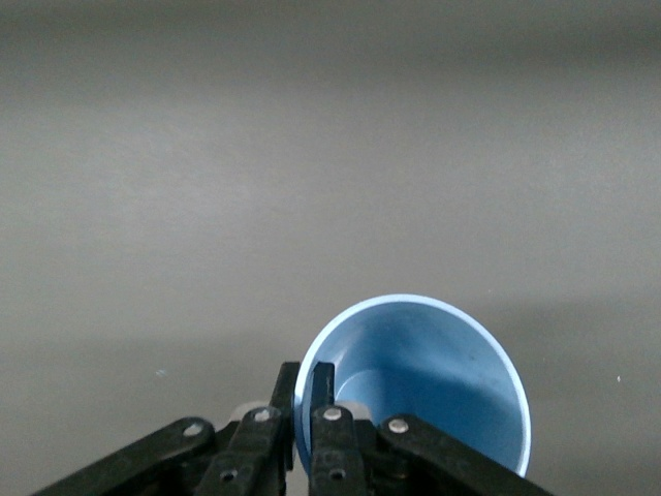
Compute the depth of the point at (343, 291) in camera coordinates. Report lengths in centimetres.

39cm

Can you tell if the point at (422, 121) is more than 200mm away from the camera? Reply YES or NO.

YES

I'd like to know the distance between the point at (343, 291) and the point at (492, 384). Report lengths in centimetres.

24cm

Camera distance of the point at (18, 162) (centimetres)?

41cm

